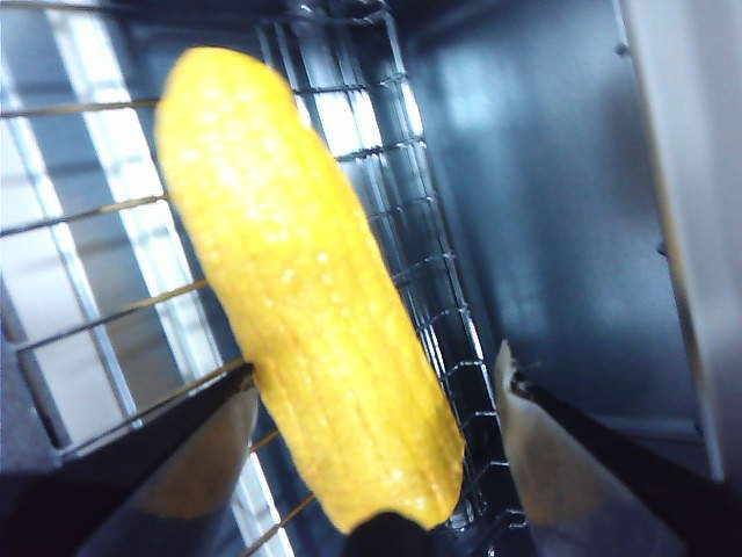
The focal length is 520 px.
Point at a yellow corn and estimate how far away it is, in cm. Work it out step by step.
Position in the image: (274, 217)
Opposite edges: (231, 324), (381, 258)
Apparent size = √((381 - 231)² + (324 - 258)²) = 164 px
True size ≈ 4.0 cm
Depth = focal length × true size / apparent size = 520 × 4.0 / 164 = 12.7 cm
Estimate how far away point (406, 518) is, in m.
0.102
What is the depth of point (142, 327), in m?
0.199
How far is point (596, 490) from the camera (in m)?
0.086
